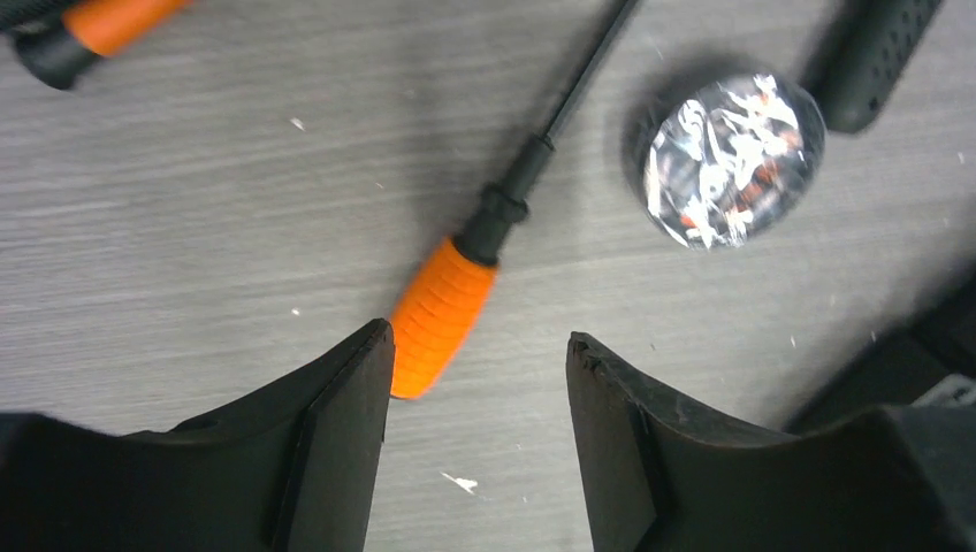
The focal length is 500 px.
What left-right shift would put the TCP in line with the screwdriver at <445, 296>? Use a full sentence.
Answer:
To be in line with the screwdriver at <445, 296>, the fingertips should slide 0.4 inches to the left.
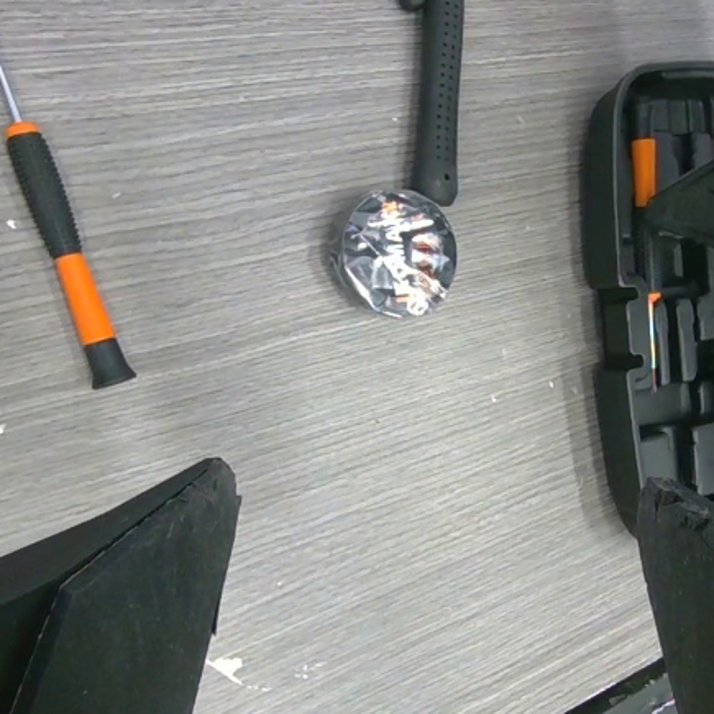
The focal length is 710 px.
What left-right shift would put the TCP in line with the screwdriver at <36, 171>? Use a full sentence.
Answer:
To be in line with the screwdriver at <36, 171>, the fingertips should slide 5.5 inches to the left.
